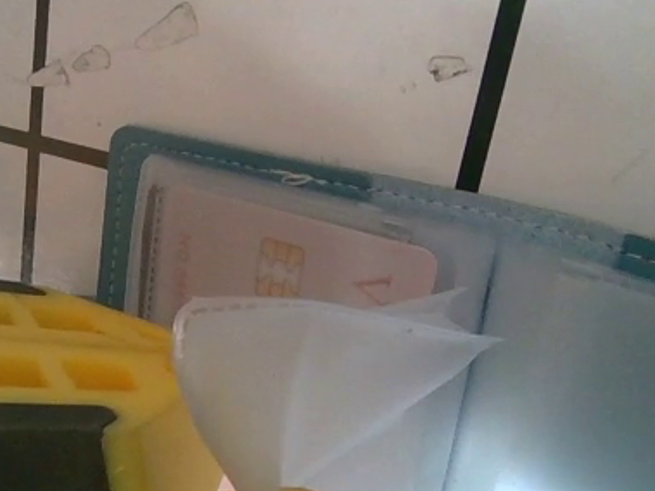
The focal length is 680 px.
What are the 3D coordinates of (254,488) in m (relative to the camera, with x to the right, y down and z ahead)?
(-0.011, 0.035, 0.097)

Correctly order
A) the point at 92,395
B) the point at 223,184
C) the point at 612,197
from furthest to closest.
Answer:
the point at 223,184 > the point at 612,197 > the point at 92,395

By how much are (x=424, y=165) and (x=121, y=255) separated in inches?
2.82

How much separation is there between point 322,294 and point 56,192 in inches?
2.76

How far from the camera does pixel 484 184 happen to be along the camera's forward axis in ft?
0.398

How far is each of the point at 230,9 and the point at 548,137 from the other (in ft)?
0.208

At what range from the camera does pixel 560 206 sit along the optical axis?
11.8cm

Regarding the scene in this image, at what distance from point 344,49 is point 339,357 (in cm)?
5.5

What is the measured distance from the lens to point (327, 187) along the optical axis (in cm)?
13.2

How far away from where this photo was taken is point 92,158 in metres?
0.151

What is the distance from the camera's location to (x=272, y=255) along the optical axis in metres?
0.138

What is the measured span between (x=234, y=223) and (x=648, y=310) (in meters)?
0.076

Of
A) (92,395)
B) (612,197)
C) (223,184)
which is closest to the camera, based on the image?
(92,395)

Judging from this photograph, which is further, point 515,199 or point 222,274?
point 222,274

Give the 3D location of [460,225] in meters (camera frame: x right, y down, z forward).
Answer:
(0.023, -0.003, 0.124)

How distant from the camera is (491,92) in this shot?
119 mm

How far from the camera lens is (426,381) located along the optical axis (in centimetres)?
12.2

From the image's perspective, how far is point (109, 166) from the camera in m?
0.149

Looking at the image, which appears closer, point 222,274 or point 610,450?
point 610,450

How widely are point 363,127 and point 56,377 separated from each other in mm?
70

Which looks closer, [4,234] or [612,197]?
[612,197]

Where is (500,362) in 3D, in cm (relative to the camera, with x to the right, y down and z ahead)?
(3.0, 2.1, 12.5)

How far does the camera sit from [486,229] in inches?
4.81
